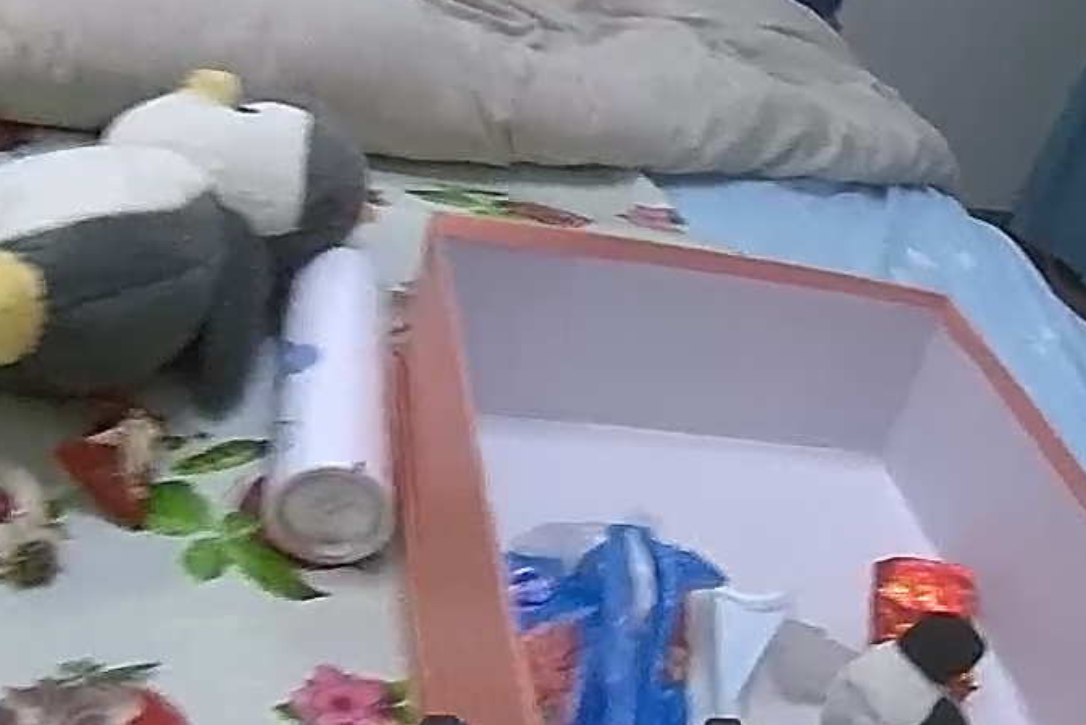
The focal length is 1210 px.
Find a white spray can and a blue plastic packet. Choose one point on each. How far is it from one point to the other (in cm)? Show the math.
White spray can: at (329, 428), depth: about 53.6 cm
Blue plastic packet: at (612, 638), depth: about 44.5 cm
Offset across the image: about 14.8 cm
Depth offset = 53.6 - 44.5 = 9.1 cm
Distance = sqrt(offset across the image^2 + depth offset^2) = sqrt(14.8^2 + 9.1^2) = 17.4 cm
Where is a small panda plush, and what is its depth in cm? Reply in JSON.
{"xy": [894, 687], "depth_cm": 48.2}
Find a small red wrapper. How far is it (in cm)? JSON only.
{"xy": [112, 469], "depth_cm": 52.2}
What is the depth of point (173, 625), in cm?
48.9
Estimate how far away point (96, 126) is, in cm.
75.4
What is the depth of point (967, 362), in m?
0.652
